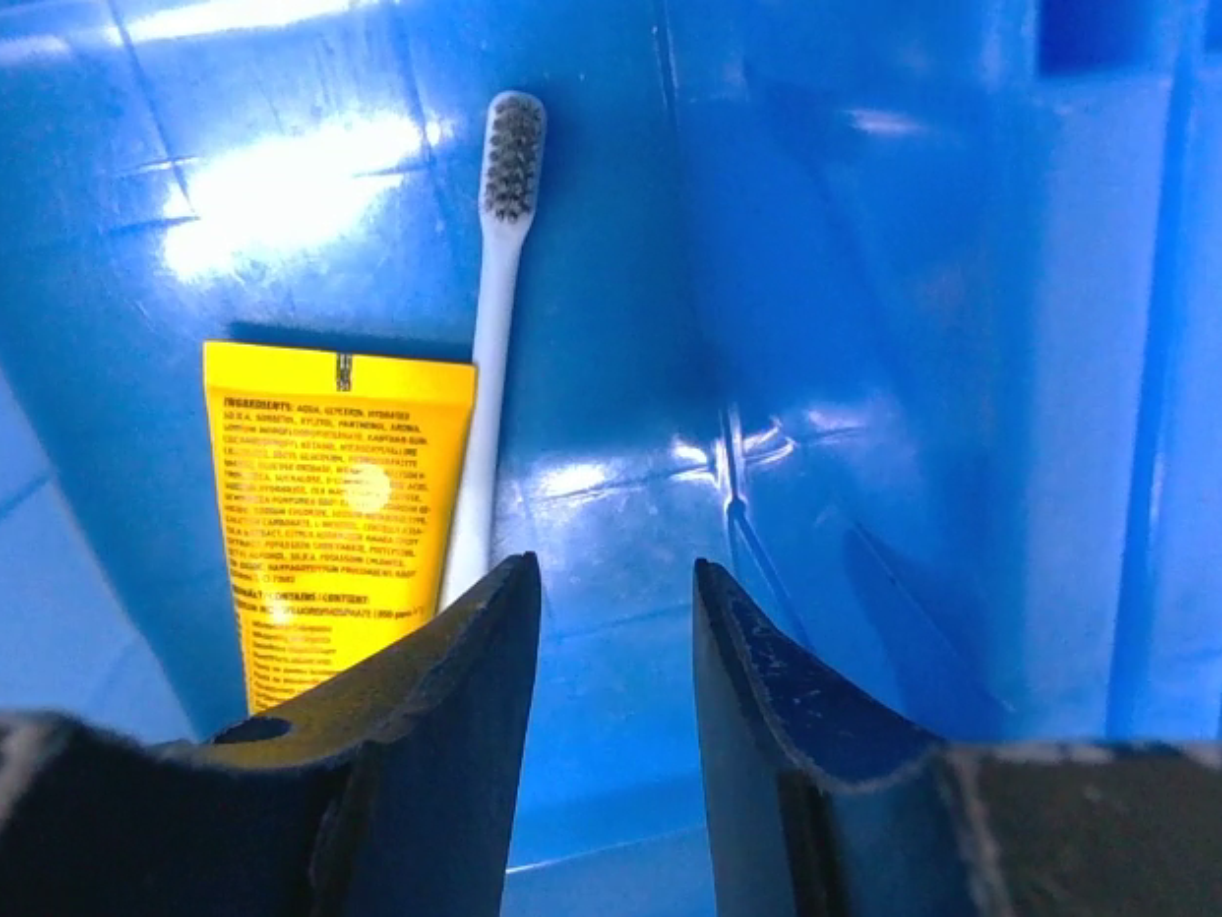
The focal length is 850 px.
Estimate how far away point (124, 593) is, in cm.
17.5
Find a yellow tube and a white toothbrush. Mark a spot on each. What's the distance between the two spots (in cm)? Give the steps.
Yellow tube: at (335, 424), depth ≈ 16.2 cm
White toothbrush: at (514, 128), depth ≈ 14.6 cm
Gap in the image plane ≈ 6.2 cm
Depth gap = 16.2 − 14.6 = 1.6 cm
Straight-line distance = √(gap in the image plane² + depth gap²) = √(6.2² + 1.6²) = 6.4 cm
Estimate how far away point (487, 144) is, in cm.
14.8
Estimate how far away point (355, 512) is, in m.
0.17
